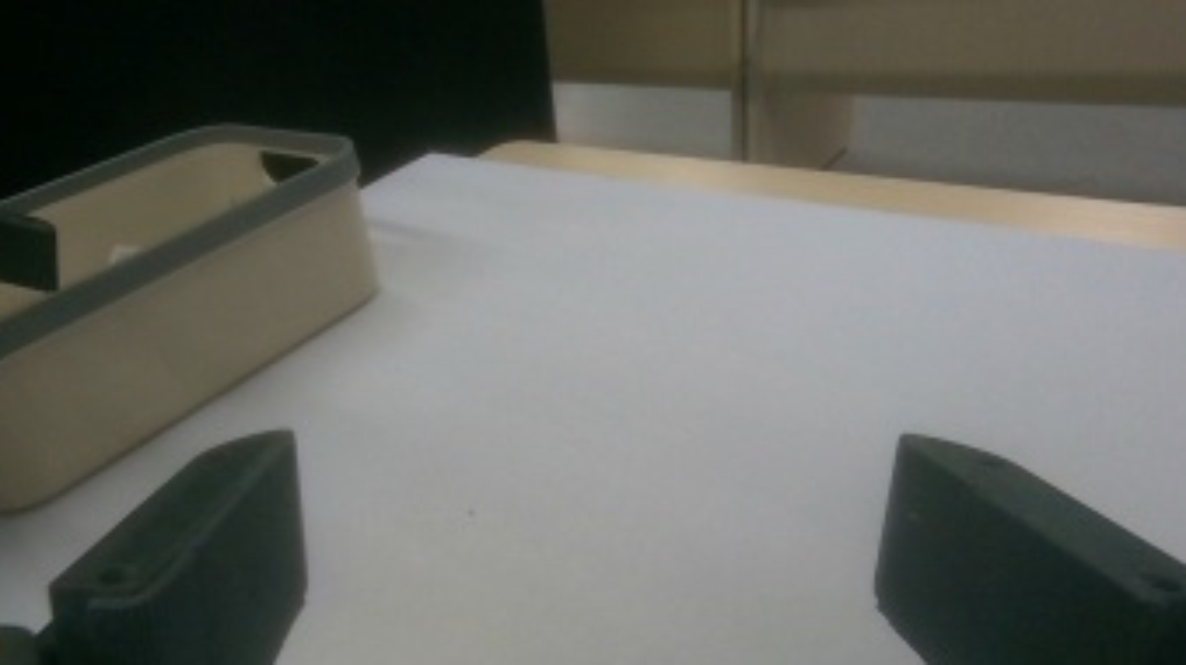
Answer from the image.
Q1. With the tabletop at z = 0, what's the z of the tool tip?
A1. ~5 inches

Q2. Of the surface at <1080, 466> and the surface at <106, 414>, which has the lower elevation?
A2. The surface at <1080, 466>

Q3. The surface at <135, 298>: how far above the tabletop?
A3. ~3 inches

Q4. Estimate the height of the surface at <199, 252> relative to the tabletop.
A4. ~3 inches

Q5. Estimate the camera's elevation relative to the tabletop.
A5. ~8 inches

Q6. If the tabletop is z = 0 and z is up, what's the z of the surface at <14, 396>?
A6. ~2 inches

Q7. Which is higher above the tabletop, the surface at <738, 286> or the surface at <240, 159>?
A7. The surface at <240, 159>

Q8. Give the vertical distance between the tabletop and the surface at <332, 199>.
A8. ~3 inches

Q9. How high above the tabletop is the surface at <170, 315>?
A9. ~2 inches

